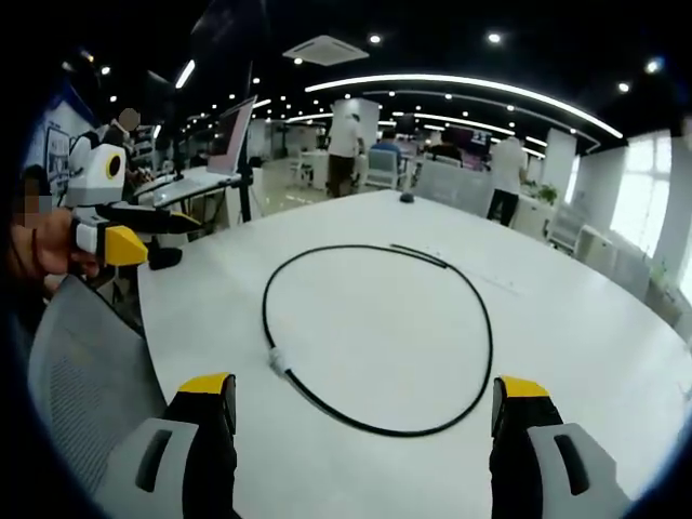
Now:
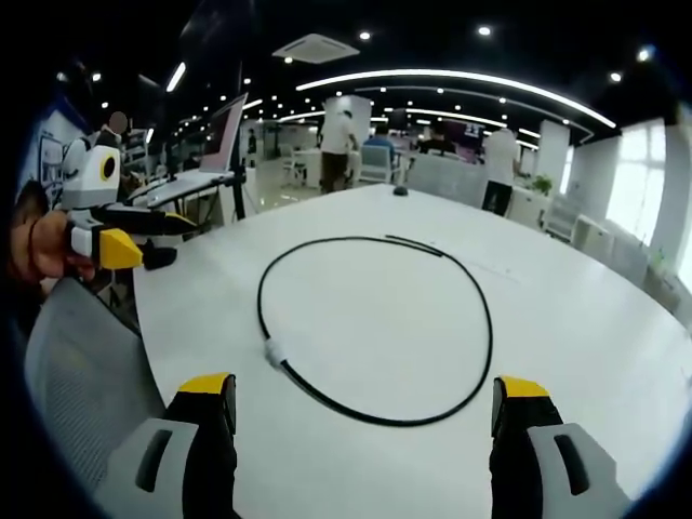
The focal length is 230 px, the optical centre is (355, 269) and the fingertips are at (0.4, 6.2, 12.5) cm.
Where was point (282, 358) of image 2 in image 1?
[286, 367]
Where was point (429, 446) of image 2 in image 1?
[429, 456]
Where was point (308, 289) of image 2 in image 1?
[313, 297]
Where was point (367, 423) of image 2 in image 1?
[368, 433]
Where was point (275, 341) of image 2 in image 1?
[279, 349]
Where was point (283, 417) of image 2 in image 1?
[286, 425]
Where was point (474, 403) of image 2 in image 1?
[473, 414]
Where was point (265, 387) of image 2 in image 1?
[269, 394]
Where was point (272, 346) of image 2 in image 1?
[277, 355]
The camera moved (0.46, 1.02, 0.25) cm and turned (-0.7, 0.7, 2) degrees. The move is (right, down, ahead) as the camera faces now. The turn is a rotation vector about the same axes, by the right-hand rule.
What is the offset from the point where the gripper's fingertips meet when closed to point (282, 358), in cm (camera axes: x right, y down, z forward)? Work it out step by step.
Same point in image 1: (286, 367)
Lens distortion: small
Without the rotation = (286, 367) rotated by (0.7, -0.7, -2) degrees = (287, 366)
Parallax in y = 366 - 358 = 8 px, too small to triangulate
Depth ≈ 23.4 cm
Right of the camera ≈ -8.2 cm
Down from the camera ≈ 9.9 cm
From the fingertips = (right, down, depth) - fingertips = (-8.2, 9.9, 23.4) - (0.4, 6.2, 12.5) = (-8.6, 3.7, 10.9) cm
If I closed now, would that point be between the fingertips? no
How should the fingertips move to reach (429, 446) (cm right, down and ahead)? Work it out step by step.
Same point in image 1: (429, 456)
Lens distortion: too large to triangulate
Depth ≈ 16.2 cm
Right of the camera ≈ 7.0 cm
Down from the camera ≈ 16.7 cm
From the fingertips = (right, down, depth) - fingertips = (7.0, 16.7, 16.2) - (0.4, 6.2, 12.5) = (6.6, 10.5, 3.7) cm
If I closed now, would that point be between the fingertips? no
